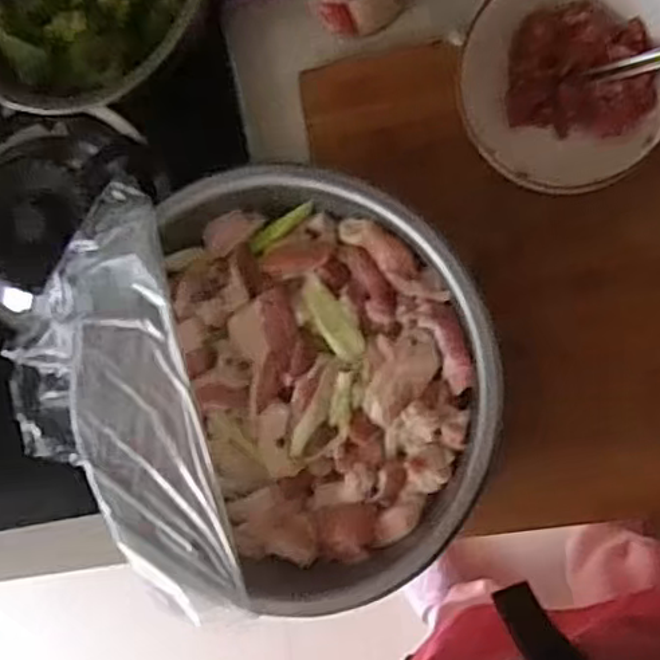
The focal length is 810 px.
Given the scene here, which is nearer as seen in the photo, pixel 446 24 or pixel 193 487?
pixel 193 487

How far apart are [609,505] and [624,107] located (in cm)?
27.3

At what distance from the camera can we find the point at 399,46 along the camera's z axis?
2.002 ft

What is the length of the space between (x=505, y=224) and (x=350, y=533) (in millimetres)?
255

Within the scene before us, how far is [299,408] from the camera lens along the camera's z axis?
56.5 cm

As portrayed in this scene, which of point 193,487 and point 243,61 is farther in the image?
point 243,61

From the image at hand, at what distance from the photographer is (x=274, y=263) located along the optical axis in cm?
57.7

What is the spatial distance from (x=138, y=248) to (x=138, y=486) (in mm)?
166

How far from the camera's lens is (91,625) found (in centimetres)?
176.1

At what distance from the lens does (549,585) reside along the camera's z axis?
1.299 m

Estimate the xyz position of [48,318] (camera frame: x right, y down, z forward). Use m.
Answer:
(-0.220, -0.005, 0.658)

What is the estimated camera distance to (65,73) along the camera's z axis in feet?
2.125

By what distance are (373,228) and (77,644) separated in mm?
1542

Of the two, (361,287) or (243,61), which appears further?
(243,61)

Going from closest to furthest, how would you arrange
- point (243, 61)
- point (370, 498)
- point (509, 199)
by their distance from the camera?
point (370, 498) → point (509, 199) → point (243, 61)

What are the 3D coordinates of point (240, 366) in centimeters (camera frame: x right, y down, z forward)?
(-6.3, 2.9, 58.3)

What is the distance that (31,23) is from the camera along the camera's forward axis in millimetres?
640

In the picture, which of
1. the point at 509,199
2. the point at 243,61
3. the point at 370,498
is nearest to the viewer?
the point at 370,498

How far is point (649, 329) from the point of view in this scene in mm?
570

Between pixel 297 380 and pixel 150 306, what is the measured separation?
112 millimetres

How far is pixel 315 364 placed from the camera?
1.851 feet

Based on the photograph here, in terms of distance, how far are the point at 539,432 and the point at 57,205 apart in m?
0.410

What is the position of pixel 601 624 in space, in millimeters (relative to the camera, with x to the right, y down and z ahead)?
(211, 228, 590)
